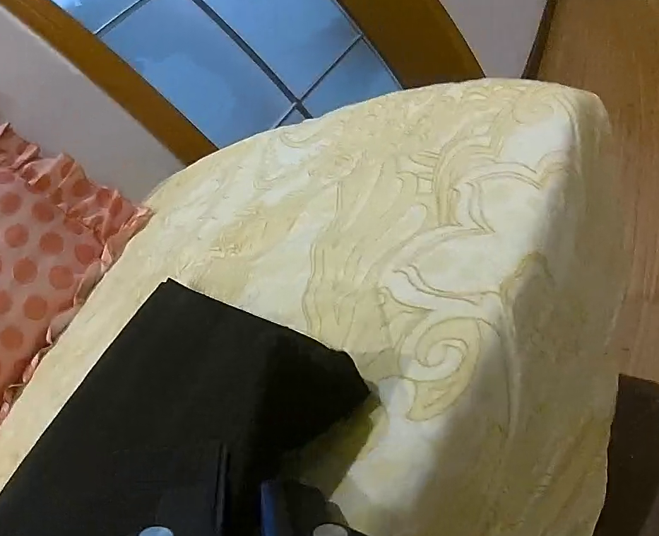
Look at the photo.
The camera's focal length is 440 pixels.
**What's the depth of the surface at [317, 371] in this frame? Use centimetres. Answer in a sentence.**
In camera coordinates, the surface at [317, 371] has a depth of 12.6 centimetres.

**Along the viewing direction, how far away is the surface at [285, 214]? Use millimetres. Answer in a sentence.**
From where the picture was taken, the surface at [285, 214] is about 238 millimetres away.

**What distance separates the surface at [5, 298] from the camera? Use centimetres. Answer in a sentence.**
The surface at [5, 298] sits 38.4 centimetres from the camera.

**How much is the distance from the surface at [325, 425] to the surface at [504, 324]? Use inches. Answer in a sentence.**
The segment joining the surface at [325, 425] and the surface at [504, 324] has a length of 2.4 inches.

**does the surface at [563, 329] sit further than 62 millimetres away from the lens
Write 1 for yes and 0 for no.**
1

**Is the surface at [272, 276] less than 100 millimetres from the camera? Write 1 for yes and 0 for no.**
0

